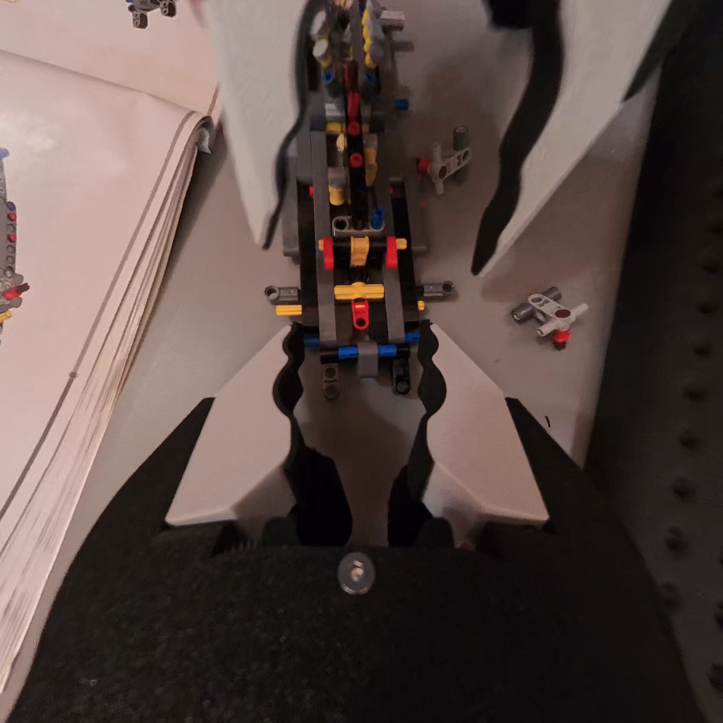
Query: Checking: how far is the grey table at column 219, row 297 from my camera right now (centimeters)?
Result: Somewhere near 15.3 centimeters.
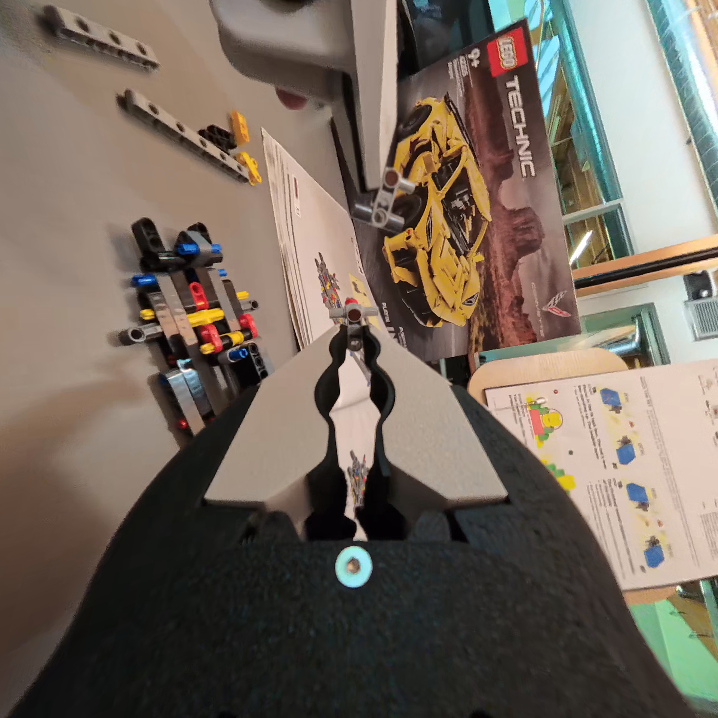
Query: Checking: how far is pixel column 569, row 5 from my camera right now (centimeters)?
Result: Somewhere near 343.2 centimeters.
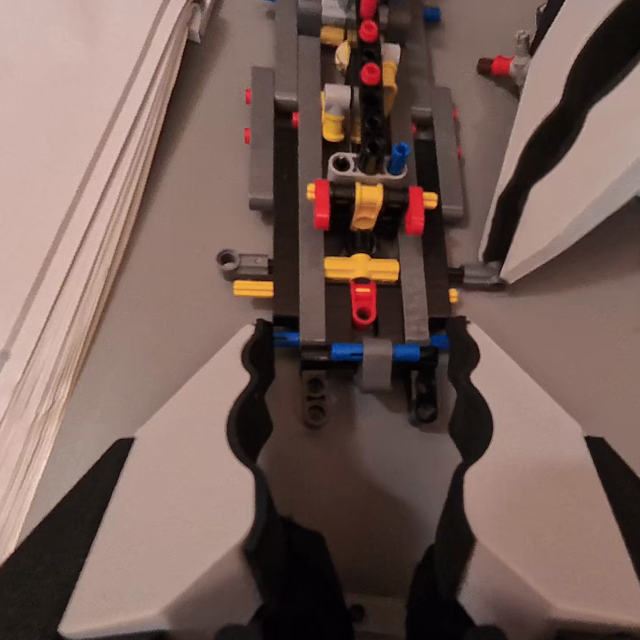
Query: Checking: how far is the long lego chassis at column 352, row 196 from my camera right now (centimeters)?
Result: Somewhere near 14.4 centimeters.
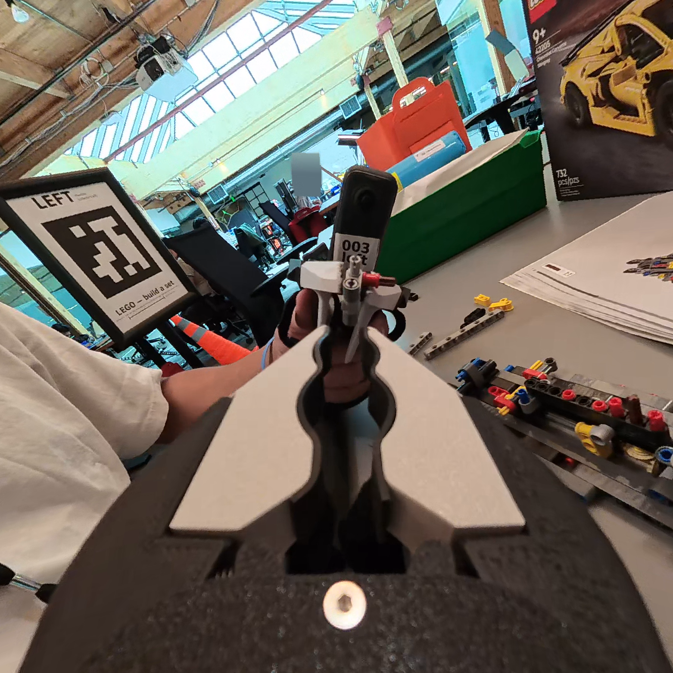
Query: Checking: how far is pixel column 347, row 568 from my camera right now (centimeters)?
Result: Somewhere near 18.5 centimeters.
